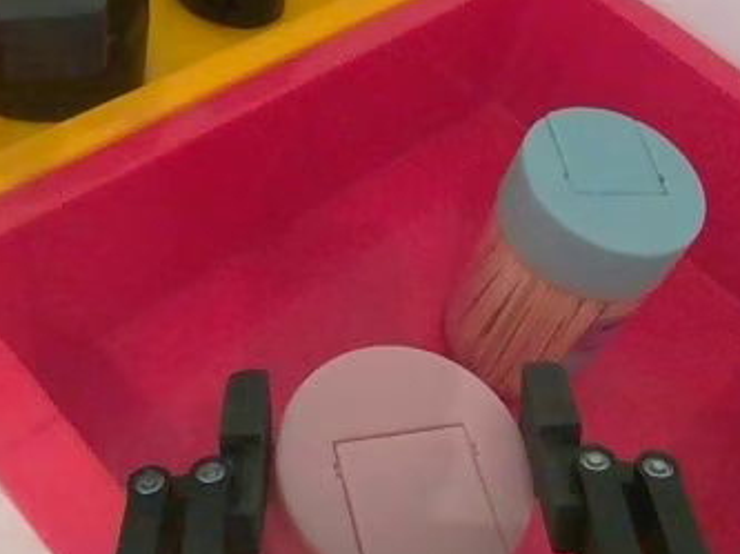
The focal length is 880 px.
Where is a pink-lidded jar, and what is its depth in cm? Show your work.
Position in the image: (390, 488)
Opposite edges: (276, 463), (525, 463)
Size in the image = 525 - 276 = 249 px
Physical size ≈ 4.2 cm
Distance from the camera = focal length × physical size / size in the image = 880 × 4.2 / 249 = 14.8 cm
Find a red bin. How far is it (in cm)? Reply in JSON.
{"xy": [92, 234], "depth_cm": 21.4}
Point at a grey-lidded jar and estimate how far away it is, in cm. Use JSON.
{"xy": [590, 221], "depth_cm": 20.8}
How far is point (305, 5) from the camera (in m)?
0.362
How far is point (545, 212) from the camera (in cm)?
20.8
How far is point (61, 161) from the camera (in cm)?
20.5
